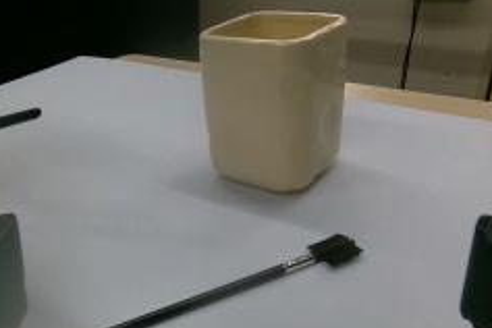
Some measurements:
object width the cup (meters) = 0.096
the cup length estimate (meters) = 0.137
